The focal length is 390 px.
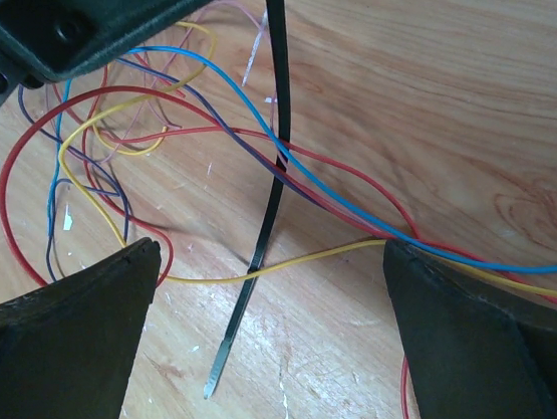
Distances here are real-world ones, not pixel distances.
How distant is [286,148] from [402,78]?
0.181 feet

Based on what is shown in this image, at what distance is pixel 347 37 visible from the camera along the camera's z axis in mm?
160

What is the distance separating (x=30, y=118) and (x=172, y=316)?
0.579 feet

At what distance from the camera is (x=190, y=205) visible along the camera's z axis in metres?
0.199

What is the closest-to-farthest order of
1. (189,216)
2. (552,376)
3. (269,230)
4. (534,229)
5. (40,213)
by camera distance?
(552,376)
(534,229)
(269,230)
(189,216)
(40,213)

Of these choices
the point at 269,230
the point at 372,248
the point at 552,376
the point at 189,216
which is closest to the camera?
the point at 552,376

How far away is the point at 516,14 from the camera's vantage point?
0.133m

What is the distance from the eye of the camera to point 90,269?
0.353 feet

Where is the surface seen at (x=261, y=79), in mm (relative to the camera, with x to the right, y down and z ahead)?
(-8, -60, 179)

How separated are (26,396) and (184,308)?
131 mm

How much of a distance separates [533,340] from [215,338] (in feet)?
0.501

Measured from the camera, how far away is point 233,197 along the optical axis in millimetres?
187

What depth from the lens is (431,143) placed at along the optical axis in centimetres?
14.6

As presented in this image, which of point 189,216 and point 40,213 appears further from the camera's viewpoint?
point 40,213

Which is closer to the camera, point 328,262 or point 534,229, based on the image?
point 534,229

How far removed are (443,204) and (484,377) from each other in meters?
0.075

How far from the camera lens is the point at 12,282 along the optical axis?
27.5 cm

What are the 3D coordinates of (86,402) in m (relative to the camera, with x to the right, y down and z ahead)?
(-0.047, 0.047, 0.095)

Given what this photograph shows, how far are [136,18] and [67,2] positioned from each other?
1.9cm

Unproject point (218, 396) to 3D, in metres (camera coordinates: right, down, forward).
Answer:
(-0.030, 0.091, 0.193)

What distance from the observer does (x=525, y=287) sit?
0.437ft

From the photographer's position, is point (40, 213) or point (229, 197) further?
point (40, 213)

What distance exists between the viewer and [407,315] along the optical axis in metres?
0.127
